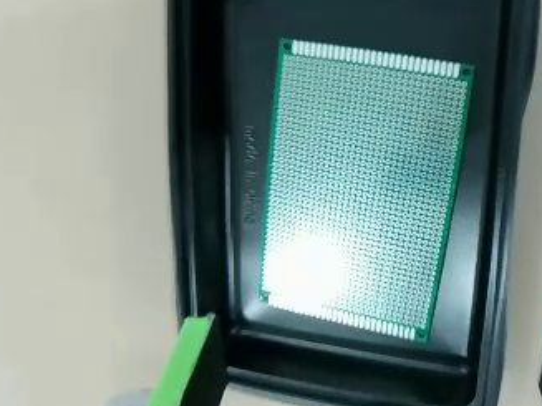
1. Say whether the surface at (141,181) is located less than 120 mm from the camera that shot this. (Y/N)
N.
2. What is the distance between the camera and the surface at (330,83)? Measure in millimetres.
235
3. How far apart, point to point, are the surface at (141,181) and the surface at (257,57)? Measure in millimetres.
88
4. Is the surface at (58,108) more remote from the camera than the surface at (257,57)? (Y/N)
Y.
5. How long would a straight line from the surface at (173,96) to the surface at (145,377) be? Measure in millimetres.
174
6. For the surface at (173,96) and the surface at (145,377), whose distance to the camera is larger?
surface at (145,377)
